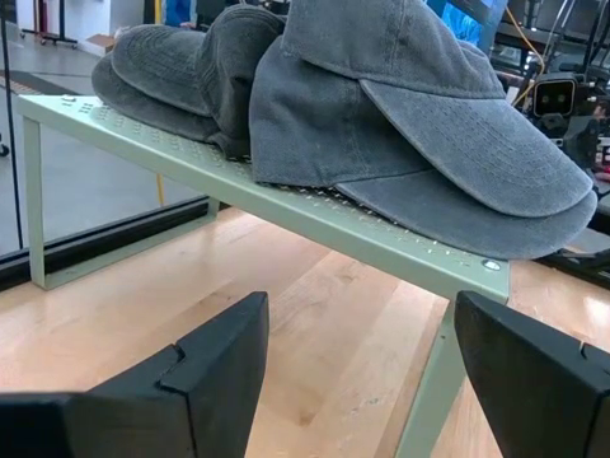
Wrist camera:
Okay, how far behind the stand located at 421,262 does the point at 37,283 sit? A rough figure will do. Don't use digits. fifteen centimetres
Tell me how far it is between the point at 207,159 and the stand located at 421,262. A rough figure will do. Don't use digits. fourteen centimetres
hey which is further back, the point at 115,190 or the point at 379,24 the point at 115,190
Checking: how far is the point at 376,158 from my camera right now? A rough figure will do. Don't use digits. twenty-three centimetres
